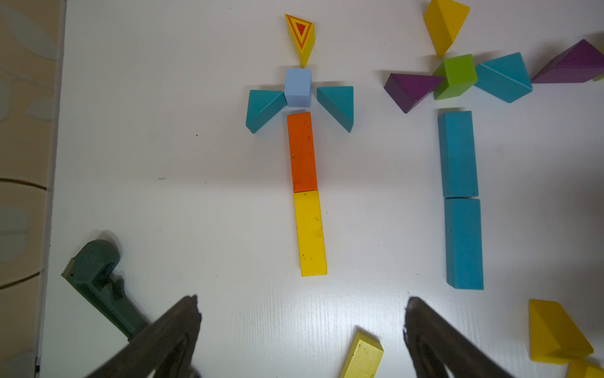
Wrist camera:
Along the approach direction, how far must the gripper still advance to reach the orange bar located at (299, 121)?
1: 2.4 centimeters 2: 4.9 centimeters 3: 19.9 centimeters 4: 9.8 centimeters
3
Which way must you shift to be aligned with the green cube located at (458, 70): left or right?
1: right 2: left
1
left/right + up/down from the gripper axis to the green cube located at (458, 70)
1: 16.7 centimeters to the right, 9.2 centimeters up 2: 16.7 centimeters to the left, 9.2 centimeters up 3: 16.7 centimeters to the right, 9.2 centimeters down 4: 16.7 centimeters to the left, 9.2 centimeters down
1
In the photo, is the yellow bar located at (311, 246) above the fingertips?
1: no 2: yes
2
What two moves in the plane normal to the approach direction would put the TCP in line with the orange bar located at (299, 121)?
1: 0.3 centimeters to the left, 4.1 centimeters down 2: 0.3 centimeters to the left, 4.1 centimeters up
2
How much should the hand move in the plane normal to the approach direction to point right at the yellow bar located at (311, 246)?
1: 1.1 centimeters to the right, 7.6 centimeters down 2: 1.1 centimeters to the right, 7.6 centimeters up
1
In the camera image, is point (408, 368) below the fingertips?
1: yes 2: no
1
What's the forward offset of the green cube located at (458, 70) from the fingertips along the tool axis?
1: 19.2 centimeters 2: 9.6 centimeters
1
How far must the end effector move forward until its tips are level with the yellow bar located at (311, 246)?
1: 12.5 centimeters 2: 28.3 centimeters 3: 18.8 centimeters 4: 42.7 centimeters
1
